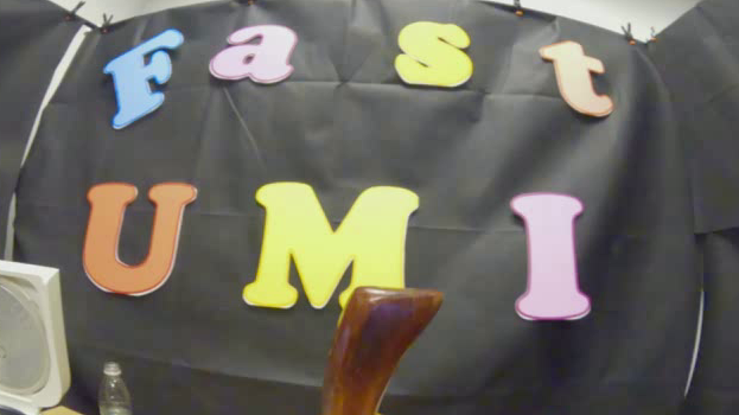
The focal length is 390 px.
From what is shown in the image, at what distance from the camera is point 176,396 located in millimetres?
645

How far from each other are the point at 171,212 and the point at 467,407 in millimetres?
789

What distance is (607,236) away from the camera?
2.373 feet

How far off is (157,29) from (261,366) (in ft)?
3.598

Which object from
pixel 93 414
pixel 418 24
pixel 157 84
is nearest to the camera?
pixel 93 414

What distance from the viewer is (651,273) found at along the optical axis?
68.3 cm

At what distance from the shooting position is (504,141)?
835 mm

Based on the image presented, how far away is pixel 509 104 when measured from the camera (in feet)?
2.860

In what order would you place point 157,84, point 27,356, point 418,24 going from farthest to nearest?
point 418,24 → point 157,84 → point 27,356

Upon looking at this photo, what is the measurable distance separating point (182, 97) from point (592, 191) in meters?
1.011

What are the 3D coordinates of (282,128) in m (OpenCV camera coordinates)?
(-0.199, -0.216, 0.863)

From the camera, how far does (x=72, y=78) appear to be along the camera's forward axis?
0.781m

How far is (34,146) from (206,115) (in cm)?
51.7

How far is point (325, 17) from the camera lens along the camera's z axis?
0.978 meters

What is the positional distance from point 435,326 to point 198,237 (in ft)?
1.779

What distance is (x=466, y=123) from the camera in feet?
2.832

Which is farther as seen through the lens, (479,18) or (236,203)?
(479,18)

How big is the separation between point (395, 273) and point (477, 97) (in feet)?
1.745

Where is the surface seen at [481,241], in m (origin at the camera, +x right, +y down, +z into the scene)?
(0.229, 0.072, 0.749)

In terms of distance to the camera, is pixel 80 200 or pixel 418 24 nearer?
pixel 80 200

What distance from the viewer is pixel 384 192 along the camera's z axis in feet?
2.659

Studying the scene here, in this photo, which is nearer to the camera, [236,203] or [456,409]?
[456,409]

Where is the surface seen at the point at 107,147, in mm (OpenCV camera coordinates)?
(-640, -203, 769)
